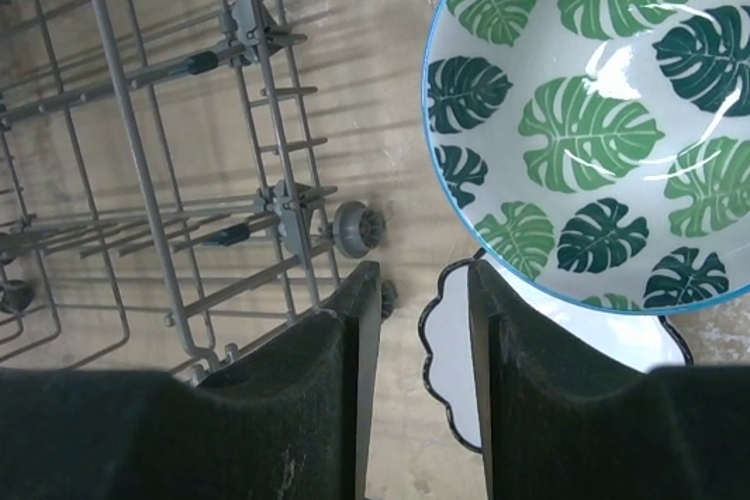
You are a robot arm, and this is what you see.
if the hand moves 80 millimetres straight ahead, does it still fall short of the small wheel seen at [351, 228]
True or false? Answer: true
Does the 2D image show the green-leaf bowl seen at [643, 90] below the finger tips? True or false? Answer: false
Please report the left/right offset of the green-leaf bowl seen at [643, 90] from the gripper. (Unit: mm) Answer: right by 75 millimetres
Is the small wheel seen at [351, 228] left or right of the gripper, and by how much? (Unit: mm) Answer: left by 45 millimetres
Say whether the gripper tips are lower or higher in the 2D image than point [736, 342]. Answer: higher
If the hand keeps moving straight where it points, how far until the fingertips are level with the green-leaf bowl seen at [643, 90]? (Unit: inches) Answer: roughly 3 inches
